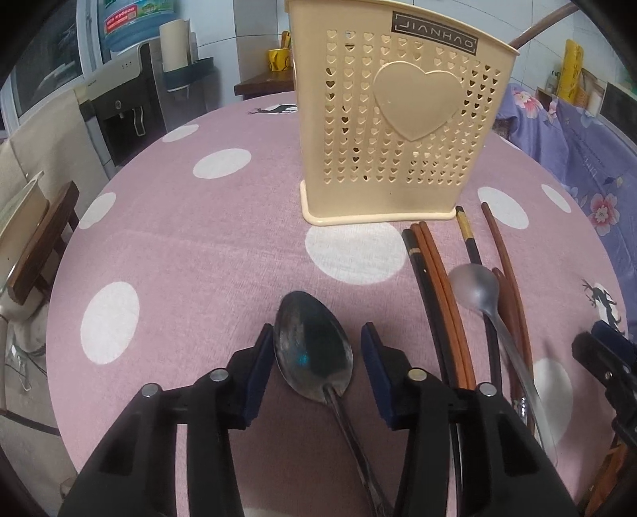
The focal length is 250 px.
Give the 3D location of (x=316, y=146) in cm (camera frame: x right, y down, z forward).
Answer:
(-0.2, -6.9, 12.9)

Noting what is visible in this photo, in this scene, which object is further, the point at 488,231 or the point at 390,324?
the point at 488,231

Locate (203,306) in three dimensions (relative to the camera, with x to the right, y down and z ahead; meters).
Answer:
(-0.071, 0.024, 0.137)

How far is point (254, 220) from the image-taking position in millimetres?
182

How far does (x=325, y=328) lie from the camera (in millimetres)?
112

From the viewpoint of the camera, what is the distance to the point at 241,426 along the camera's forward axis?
2.50 inches

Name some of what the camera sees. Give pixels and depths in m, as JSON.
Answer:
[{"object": "smaller grey metal spoon", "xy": [475, 288], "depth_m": 0.138}, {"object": "large dark metal spoon", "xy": [315, 345], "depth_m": 0.108}, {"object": "reddish-brown wooden chopsticks", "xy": [441, 302], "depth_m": 0.133}, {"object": "cream plastic utensil holder", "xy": [398, 131], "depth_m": 0.120}]

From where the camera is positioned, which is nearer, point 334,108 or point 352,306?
point 334,108

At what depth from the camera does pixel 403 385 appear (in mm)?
72

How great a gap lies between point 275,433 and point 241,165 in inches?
9.60

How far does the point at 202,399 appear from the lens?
0.202ft

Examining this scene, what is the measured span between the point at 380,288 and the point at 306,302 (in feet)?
0.172

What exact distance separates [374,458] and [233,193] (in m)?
0.222

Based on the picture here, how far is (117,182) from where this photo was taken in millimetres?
244

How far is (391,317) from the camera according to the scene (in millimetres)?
134

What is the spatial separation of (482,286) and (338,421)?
0.122 m

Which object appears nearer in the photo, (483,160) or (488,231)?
(488,231)

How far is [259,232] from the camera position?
17.4cm
